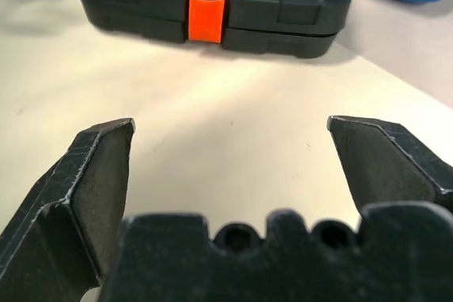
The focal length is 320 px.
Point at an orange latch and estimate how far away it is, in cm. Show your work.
Position in the image: (205, 12)
Edge pixels: (188, 17), (222, 20)
Span in the image = sqrt((222 - 188)^2 + (20 - 17)^2) = 34 px
True span: about 2.5 cm
Depth = focal length * true span / span in the image = 320 * 2.5 / 34 = 23.5 cm
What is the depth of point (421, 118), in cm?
21.7
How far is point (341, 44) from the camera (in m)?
0.266
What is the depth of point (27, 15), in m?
0.265
